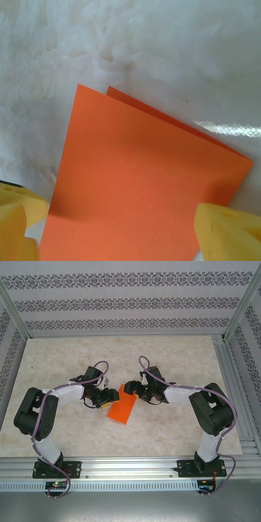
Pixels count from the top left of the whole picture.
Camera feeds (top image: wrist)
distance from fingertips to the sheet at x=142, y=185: 2.8 cm.
